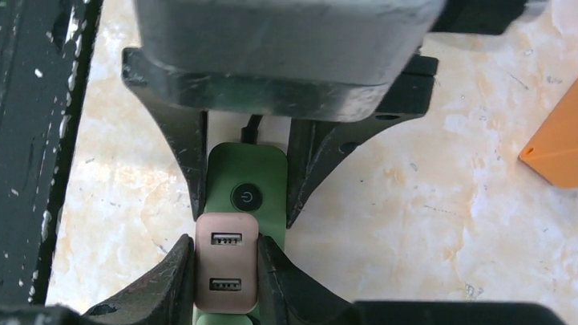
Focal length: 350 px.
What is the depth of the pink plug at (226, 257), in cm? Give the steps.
Physical size ≈ 3.9 cm
Endpoints: (226, 313), (227, 213)
Size in pixels = sqrt((227 - 226)^2 + (313 - 213)^2) = 100 px
Depth = focal length * physical size / size in pixels = 350 * 3.9 / 100 = 13.7 cm
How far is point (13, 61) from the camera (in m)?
0.222
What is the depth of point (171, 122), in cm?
13.2
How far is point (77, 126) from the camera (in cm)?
22.2
